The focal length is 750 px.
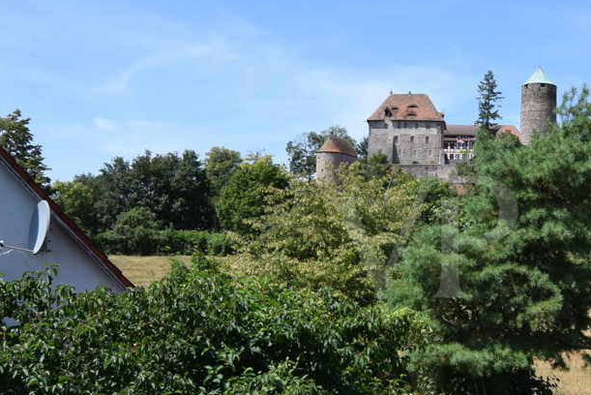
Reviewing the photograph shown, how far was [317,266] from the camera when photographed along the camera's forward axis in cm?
1829

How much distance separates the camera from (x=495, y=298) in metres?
14.7

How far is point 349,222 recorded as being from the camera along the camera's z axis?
63.2 feet

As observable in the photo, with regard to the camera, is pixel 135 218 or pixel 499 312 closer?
pixel 499 312

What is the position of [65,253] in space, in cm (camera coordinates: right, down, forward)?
(-315, 80, 1118)

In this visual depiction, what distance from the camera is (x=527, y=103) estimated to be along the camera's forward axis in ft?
216

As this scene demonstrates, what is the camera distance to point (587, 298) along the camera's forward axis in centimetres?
1519

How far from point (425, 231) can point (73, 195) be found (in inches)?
1985

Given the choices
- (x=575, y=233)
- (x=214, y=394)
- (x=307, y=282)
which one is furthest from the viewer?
(x=307, y=282)

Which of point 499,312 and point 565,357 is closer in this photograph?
point 499,312

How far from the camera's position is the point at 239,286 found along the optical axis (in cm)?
637

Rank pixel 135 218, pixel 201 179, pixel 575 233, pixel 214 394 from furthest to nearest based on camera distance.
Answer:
pixel 201 179 > pixel 135 218 > pixel 575 233 > pixel 214 394

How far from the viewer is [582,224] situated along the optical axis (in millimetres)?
14620

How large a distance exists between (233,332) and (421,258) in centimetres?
979

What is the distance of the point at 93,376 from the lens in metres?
5.34

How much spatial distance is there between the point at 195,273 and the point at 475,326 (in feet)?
33.7

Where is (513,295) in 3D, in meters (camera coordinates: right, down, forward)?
(4.42, 2.00, 14.68)

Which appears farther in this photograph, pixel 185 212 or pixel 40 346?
pixel 185 212

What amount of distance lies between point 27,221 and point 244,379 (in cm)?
645

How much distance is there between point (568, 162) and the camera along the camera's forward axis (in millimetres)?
14547

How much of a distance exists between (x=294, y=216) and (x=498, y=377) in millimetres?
7180

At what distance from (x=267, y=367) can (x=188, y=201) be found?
64.3 metres

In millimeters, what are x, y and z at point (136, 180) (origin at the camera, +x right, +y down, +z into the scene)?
(-13230, -1328, 67802)
